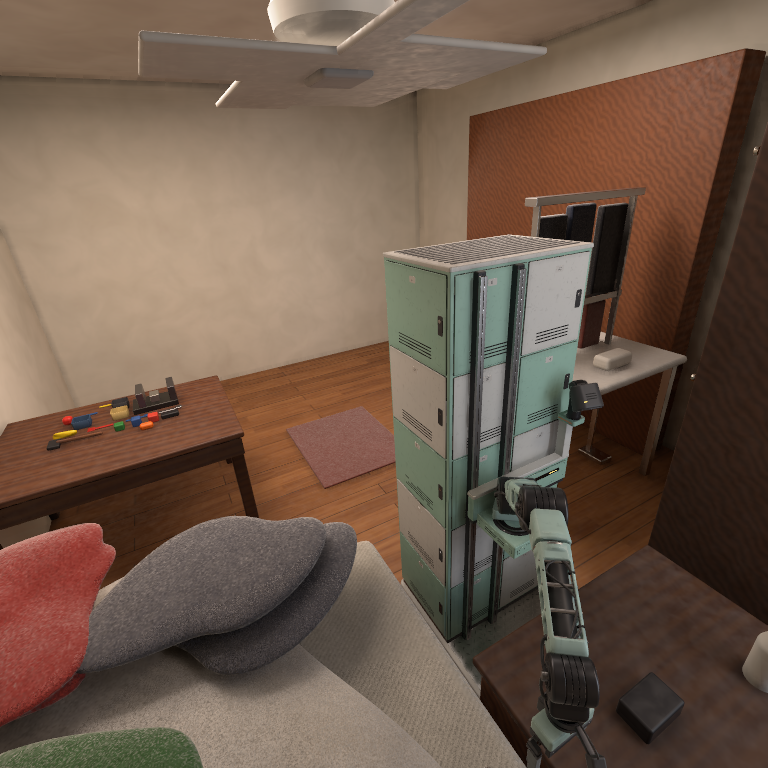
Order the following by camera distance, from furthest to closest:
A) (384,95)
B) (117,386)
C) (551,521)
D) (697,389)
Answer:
(117,386), (384,95), (697,389), (551,521)

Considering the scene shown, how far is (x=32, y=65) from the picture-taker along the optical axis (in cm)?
302.4

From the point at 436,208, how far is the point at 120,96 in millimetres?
3168

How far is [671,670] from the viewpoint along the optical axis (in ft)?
3.920

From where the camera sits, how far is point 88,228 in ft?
12.390

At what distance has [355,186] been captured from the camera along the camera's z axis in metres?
4.771

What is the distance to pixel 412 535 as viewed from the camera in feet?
5.904

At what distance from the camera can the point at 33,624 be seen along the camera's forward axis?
46.17 inches

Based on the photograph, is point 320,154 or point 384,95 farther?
point 320,154

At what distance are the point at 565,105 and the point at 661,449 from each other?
2582mm

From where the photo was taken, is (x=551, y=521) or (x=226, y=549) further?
(x=226, y=549)

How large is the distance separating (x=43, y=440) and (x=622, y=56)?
4315 millimetres

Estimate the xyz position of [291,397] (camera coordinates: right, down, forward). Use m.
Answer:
(-0.948, 0.138, 4.335)

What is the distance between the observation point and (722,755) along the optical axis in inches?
40.05

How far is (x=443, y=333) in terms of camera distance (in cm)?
120.7

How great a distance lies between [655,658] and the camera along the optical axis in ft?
4.023

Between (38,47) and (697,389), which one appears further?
(38,47)

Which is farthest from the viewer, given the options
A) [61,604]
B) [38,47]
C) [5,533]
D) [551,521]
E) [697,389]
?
[38,47]

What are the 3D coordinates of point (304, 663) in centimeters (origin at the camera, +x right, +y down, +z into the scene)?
(-22.7, 79.8, 120.8)

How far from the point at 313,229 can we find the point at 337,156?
31.49 inches

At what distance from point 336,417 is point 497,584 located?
2374mm

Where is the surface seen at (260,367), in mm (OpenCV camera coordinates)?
(-1457, -195, 4993)

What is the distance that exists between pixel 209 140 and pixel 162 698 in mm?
4356
